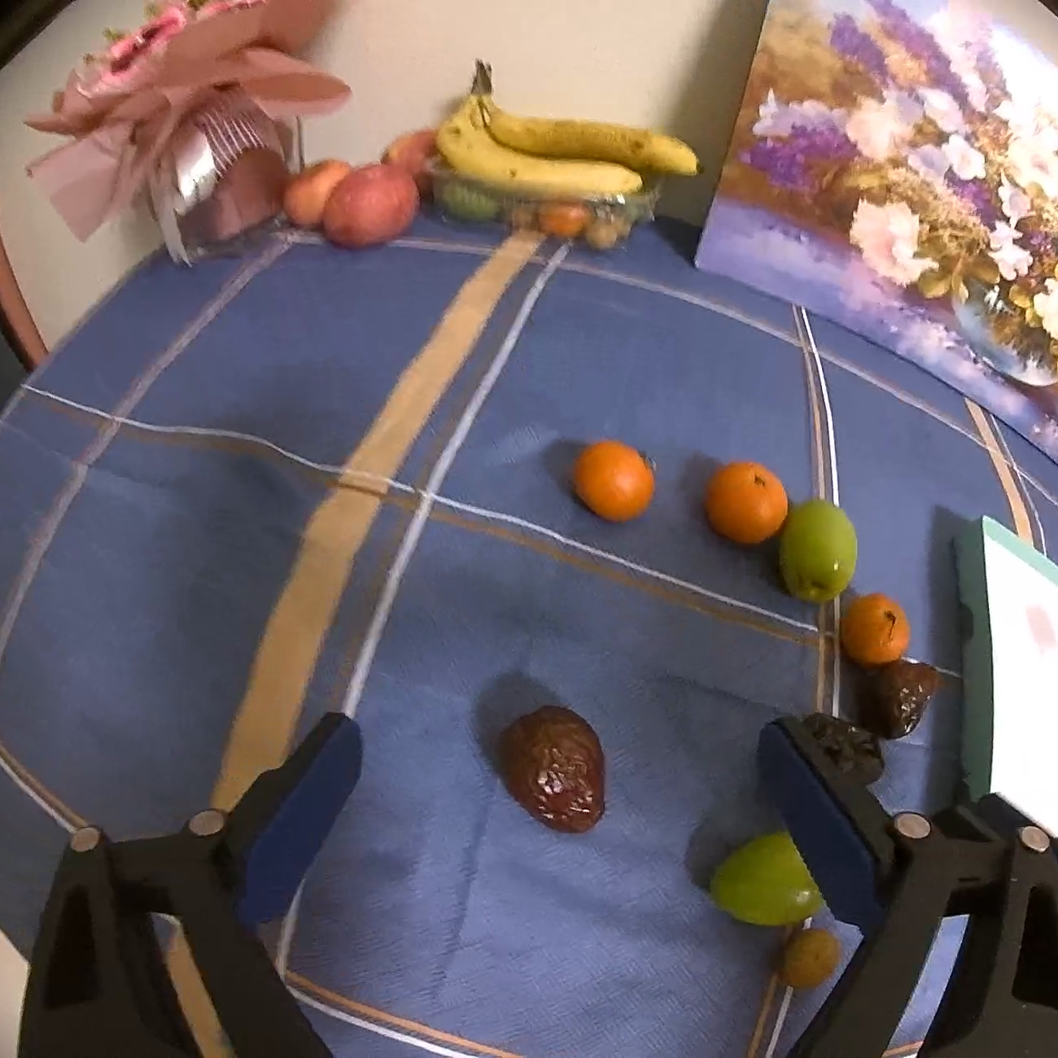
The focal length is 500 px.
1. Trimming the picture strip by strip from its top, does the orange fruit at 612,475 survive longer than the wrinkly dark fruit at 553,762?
no
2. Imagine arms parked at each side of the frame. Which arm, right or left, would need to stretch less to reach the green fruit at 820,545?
right
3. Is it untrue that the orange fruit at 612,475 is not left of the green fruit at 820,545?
yes
